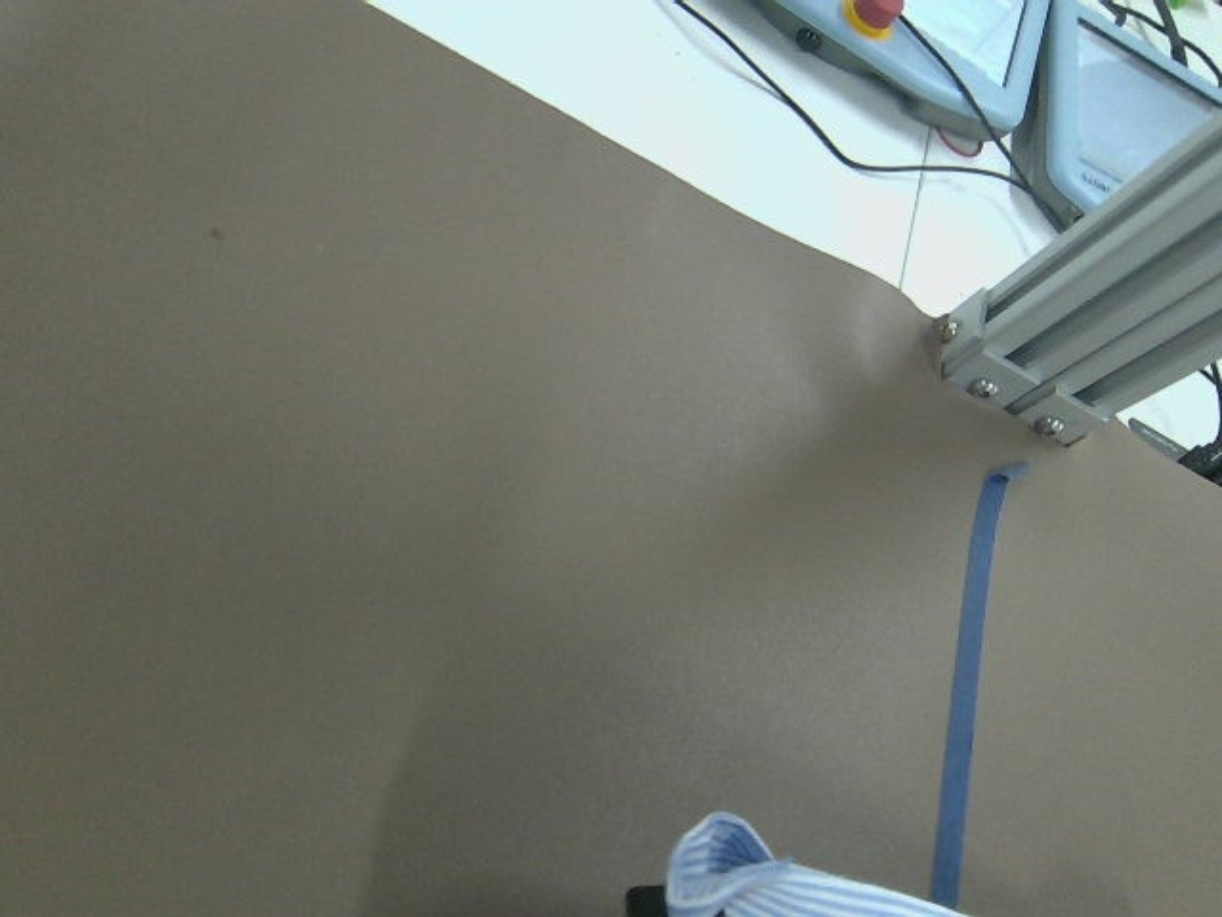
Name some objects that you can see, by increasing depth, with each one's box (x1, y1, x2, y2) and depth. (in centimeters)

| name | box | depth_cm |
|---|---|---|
| aluminum profile beam | [938, 117, 1222, 445] | 29.2 |
| blue tape strip | [930, 462, 1027, 909] | 29.6 |

